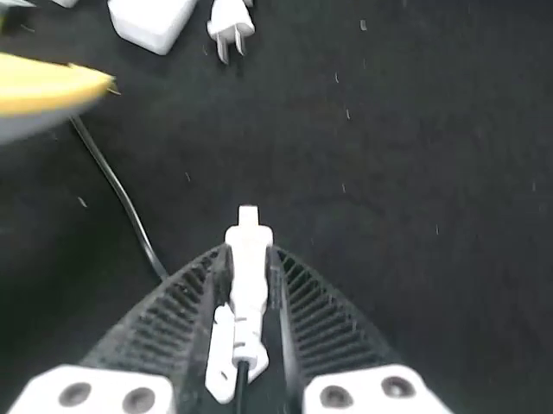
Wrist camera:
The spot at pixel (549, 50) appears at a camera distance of 10.5 inches.
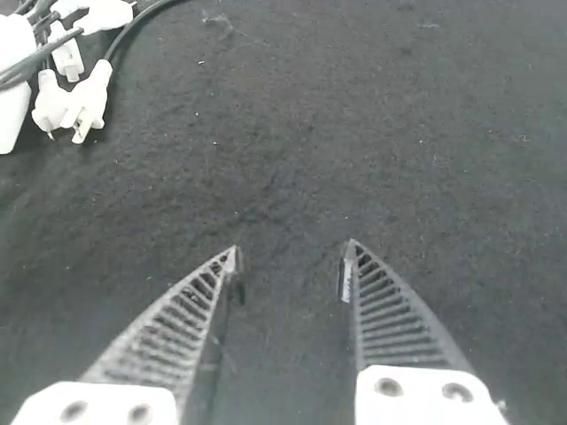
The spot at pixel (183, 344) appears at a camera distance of 3.6 inches.
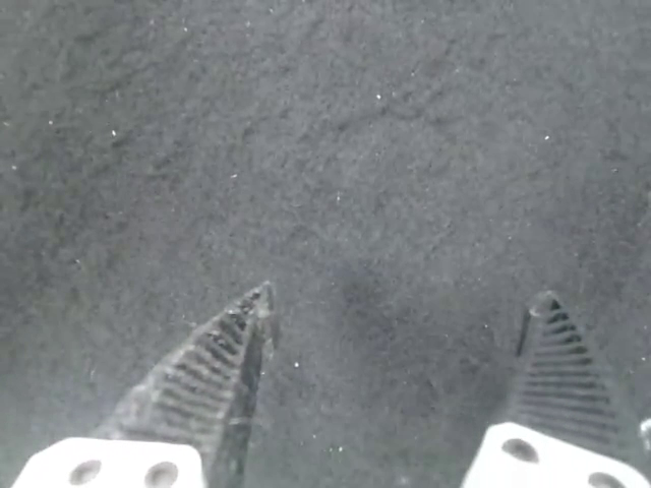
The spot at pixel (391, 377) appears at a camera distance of 6.3 inches.
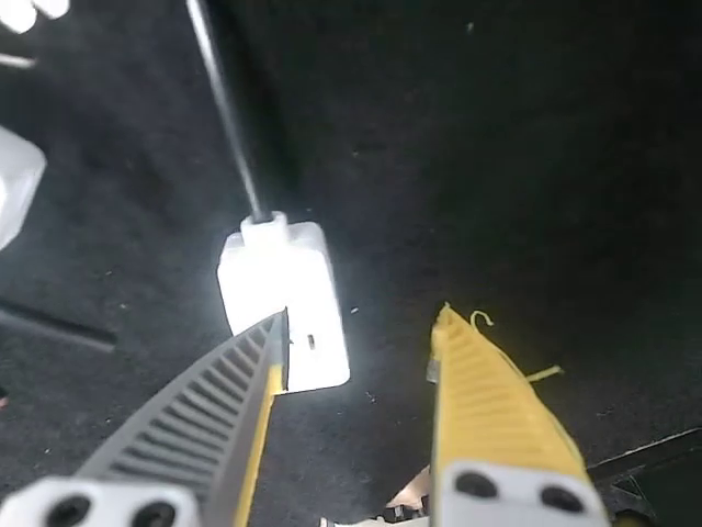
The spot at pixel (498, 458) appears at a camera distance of 3.2 inches.
